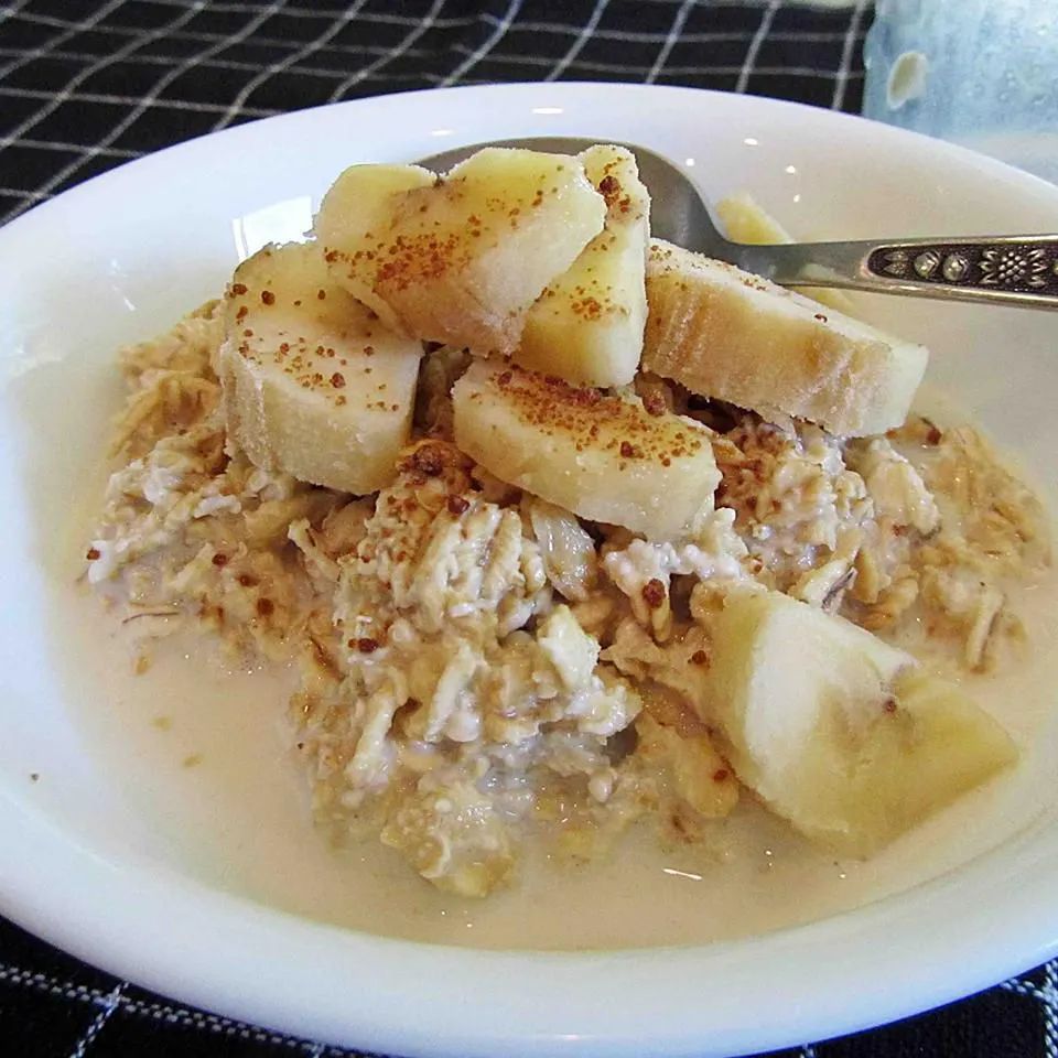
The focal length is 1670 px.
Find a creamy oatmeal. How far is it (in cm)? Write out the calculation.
Position in the image: (543, 593)
Endpoints: (94, 540), (1019, 646)
Size in pixels = sqrt((1019 - 94)^2 + (646 - 540)^2) = 931 px
Real size ≈ 10.7 cm
Depth = focal length * real size / size in pixels = 1670 * 10.7 / 931 = 19.2 cm
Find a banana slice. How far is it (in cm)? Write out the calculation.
Position in the image: (842, 724)
Endpoints: (714, 647), (959, 795)
Size in pixels = sqrt((959 - 714)^2 + (795 - 647)^2) = 286 px
Real size ≈ 3.0 cm
Depth = focal length * real size / size in pixels = 1670 * 3.0 / 286 = 17.5 cm
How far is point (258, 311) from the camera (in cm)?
20.3
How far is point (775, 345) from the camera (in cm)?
19.9
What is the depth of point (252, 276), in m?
0.209
